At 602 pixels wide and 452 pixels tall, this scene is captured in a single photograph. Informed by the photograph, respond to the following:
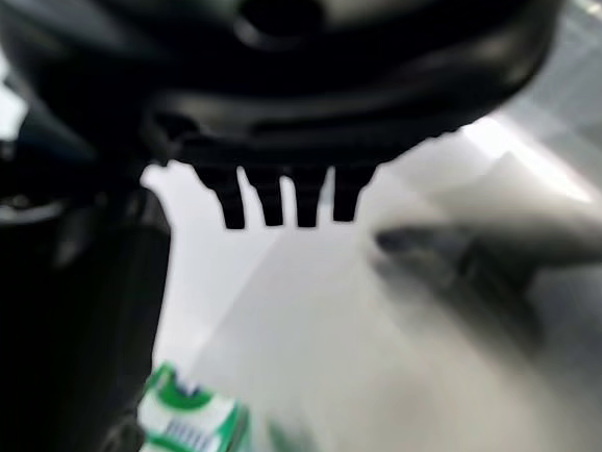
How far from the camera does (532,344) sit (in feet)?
0.473

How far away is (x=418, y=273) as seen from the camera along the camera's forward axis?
188 mm

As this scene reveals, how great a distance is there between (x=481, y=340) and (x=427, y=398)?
40 mm

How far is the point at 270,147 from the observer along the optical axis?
66 millimetres

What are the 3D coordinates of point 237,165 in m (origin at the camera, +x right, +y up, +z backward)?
(-0.015, 0.015, -0.076)

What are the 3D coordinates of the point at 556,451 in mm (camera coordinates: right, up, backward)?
(106, -94, -127)

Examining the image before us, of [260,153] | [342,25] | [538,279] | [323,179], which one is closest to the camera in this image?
[342,25]

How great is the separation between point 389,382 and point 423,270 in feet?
0.217

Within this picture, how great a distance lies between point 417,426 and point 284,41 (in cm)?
17.2

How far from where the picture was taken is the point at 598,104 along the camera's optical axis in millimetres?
151

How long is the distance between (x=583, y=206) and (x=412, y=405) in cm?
12.4

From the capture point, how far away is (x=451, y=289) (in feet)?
0.568

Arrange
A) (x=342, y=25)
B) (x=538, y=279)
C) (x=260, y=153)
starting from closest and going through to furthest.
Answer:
1. (x=342, y=25)
2. (x=260, y=153)
3. (x=538, y=279)

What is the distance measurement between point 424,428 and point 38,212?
0.173 m

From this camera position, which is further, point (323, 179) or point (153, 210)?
point (323, 179)

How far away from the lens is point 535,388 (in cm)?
13.8

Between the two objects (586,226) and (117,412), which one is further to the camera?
(586,226)

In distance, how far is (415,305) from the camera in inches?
7.08

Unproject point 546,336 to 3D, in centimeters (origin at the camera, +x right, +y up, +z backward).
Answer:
(11.1, -5.0, -14.2)

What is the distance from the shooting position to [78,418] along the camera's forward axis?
6.0cm

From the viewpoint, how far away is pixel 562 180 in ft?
0.505

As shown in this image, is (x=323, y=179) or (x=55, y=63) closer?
(x=55, y=63)
